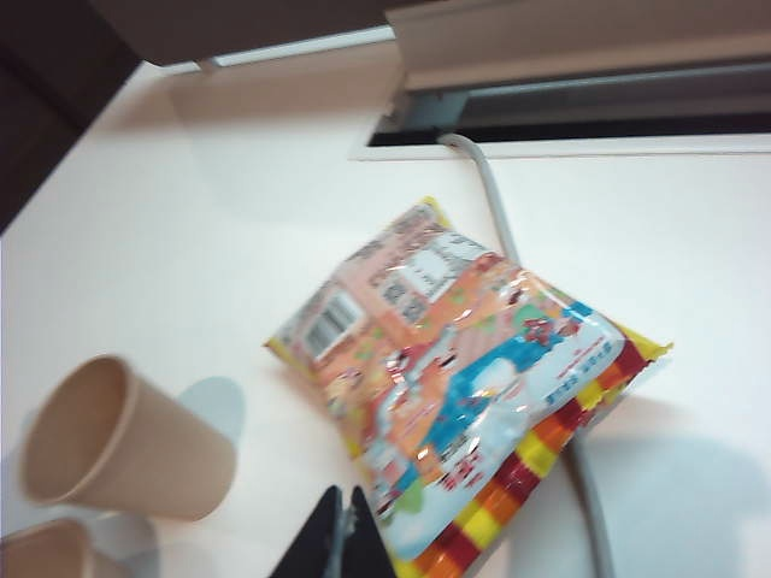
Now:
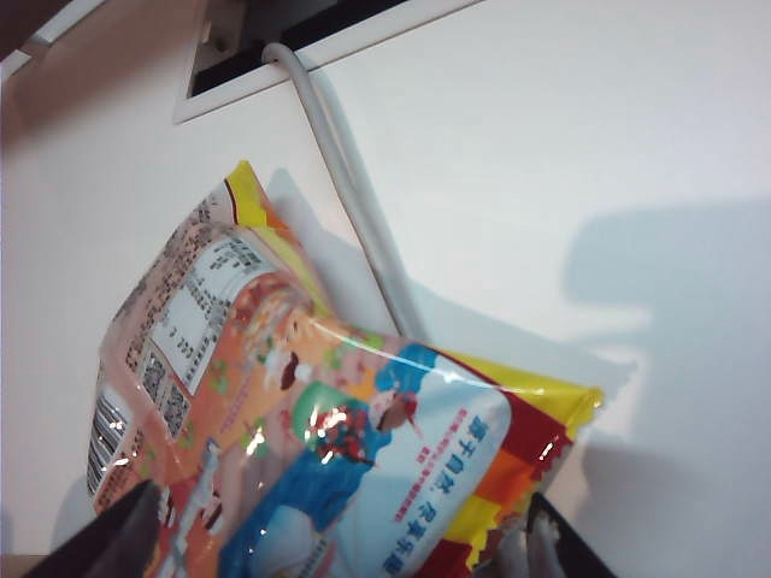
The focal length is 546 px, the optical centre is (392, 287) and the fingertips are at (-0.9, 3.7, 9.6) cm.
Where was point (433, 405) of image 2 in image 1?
[587, 330]
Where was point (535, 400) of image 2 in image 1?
[636, 343]
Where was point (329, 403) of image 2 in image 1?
[535, 315]
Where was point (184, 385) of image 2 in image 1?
[425, 298]
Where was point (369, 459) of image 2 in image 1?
[549, 347]
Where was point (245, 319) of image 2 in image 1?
[483, 270]
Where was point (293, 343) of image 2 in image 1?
[521, 284]
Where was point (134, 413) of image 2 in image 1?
[366, 311]
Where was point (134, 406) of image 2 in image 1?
[369, 307]
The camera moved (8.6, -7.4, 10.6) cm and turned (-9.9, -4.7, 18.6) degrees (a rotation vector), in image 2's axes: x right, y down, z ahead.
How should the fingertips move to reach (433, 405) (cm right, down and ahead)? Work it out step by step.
Same point in image 1: (587, 330)
Lens distortion: small
Corrected for the turn = (587, 330) rotated by (9.9, 4.7, -18.6) degrees = (629, 162)
Parallax in y = 162 - 405 = -243 px
Pixels from centre = 162 - 287 = -125 px
Depth = (focal length * move down - pixels from centre * move ahead) / parallax = (546 * (-7.4) - (-125) * 10.6) / (-243) = (-4040.4 - (-1325)) / (-243) = -2715.4 / (-243) = 11.2 cm
Right of the camera = (x - centre x) * depth / focal length = (433 - 392) * 11.2 / 546 = 0.8 cm
Down from the camera = (y - centre y) * depth / focal length = (405 - 287) * 11.2 / 546 = 2.4 cm
From the fingertips = (right, down, depth) - fingertips = (0.8, 2.4, 11.2) - (-0.9, 3.7, 9.6) = (1.7, -1.3, 1.6) cm
Between the fingers? no
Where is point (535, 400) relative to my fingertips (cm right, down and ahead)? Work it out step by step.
Same point in image 1: (636, 343)
Lens distortion: small
Corrected for the turn = (636, 343) rotated by (9.9, 4.7, -18.6) degrees = (684, 158)
Parallax in y = 158 - 400 = -242 px
Pixels from centre = 158 - 287 = -129 px
Depth = (focal length * move down - pixels from centre * move ahead) / parallax = (546 * (-7.4) - (-129) * 10.6) / (-242) = (-4040.4 - (-1367.4)) / (-242) = -2673 / (-242) = 11.0 cm
Right of the camera = (x - centre x) * depth / focal length = (535 - 392) * 11.0 / 546 = 2.9 cm
Down from the camera = (y - centre y) * depth / focal length = (400 - 287) * 11.0 / 546 = 2.3 cm
From the fingertips = (right, down, depth) - fingertips = (2.9, 2.3, 11.0) - (-0.9, 3.7, 9.6) = (3.8, -1.4, 1.4) cm
Between the fingers? no
